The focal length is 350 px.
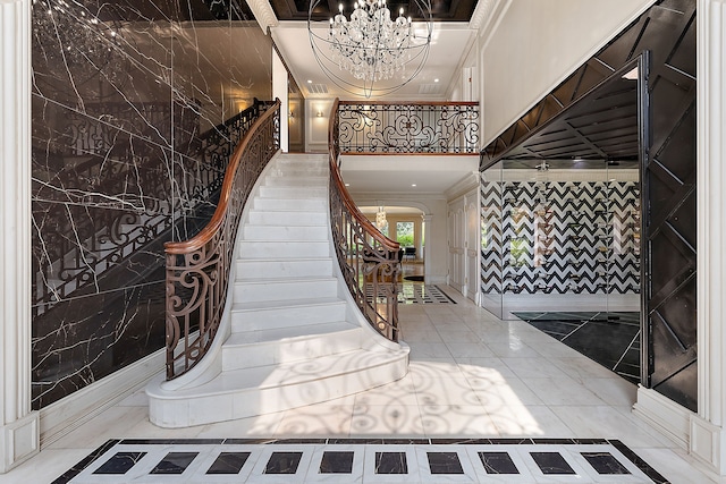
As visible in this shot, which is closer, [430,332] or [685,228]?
[685,228]

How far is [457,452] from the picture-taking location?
2025mm

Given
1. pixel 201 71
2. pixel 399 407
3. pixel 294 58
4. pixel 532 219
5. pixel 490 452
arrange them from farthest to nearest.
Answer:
pixel 294 58
pixel 532 219
pixel 201 71
pixel 399 407
pixel 490 452

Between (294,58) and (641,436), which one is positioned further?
(294,58)

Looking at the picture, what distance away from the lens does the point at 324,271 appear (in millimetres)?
3840

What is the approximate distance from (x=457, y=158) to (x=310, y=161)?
2.72 meters

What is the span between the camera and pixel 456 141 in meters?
8.29

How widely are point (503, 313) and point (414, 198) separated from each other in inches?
190

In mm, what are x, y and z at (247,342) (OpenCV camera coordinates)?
(-914, 802, 2748)

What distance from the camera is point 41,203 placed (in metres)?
2.11

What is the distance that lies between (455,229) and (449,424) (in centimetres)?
670

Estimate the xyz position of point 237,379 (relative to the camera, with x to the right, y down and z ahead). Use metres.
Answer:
(-0.92, 1.01, 2.55)

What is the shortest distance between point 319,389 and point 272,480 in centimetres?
83

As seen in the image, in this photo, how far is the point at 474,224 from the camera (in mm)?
6891

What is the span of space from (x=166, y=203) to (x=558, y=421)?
3725mm

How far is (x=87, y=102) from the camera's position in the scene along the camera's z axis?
2471 mm

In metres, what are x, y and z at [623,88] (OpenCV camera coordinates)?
(2.18, -1.28, 2.90)

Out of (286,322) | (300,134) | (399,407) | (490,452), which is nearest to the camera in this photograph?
(490,452)

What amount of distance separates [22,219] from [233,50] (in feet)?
13.1

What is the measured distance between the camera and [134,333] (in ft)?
9.54

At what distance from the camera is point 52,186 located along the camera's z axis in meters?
2.19

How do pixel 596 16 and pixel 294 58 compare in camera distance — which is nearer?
pixel 596 16

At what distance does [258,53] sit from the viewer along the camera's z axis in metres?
6.04
